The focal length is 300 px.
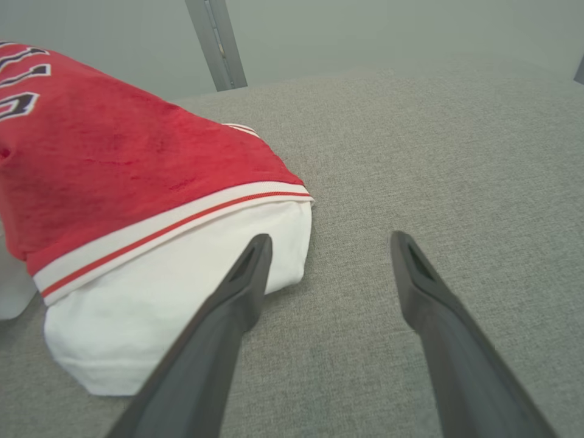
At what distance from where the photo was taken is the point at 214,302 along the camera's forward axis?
0.079 meters

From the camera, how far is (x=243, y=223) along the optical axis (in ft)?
0.615

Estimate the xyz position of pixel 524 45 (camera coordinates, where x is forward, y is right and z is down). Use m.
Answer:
(0.689, 0.583, -0.439)

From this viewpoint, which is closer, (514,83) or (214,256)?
(214,256)

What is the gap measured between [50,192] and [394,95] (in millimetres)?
307

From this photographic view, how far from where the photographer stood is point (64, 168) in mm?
162

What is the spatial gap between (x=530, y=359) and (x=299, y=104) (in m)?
0.297

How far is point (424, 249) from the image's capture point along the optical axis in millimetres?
177

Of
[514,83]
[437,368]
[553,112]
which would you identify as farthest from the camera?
[514,83]

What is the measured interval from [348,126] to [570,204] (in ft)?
0.600

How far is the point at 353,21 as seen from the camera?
0.648 m

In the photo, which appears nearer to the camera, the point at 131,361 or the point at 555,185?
the point at 131,361

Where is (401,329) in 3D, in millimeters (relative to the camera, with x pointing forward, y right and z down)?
(151, 57, 58)

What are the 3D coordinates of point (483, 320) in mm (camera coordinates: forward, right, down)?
(148, 100, 53)

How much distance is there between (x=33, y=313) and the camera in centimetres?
19.2

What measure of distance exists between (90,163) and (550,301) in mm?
259

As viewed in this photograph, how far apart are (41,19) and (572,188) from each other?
2.909 ft

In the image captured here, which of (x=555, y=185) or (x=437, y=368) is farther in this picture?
(x=555, y=185)

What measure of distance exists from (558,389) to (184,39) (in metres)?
0.780

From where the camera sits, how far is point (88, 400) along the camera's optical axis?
6.15 inches

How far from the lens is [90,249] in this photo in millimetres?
169

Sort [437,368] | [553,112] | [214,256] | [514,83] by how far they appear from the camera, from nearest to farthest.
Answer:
[437,368], [214,256], [553,112], [514,83]

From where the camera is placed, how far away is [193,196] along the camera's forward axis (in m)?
0.190
